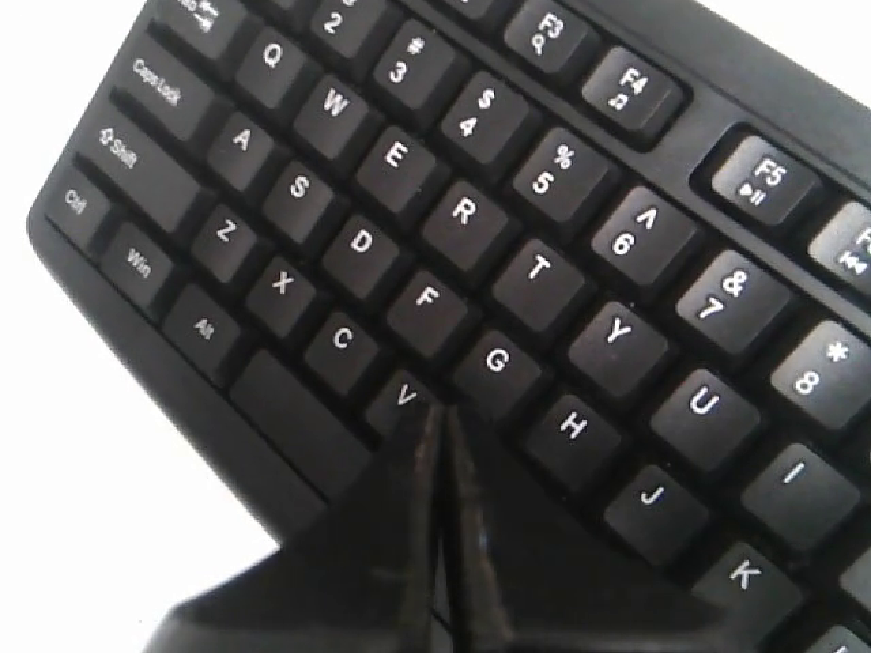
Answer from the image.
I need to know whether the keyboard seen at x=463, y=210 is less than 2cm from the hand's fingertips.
nope
